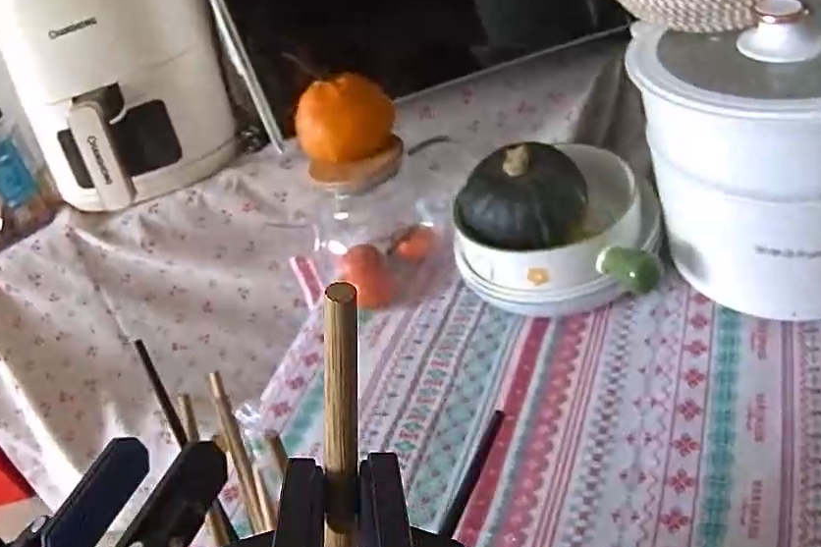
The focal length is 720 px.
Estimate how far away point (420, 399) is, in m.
0.545
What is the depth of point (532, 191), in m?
0.539
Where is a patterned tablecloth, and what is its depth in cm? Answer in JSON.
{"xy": [684, 484], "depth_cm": 40.1}
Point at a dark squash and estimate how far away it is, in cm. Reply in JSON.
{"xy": [521, 199], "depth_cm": 54.0}
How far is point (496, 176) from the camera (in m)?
0.557
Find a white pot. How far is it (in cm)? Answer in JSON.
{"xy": [782, 170], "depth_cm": 38.2}
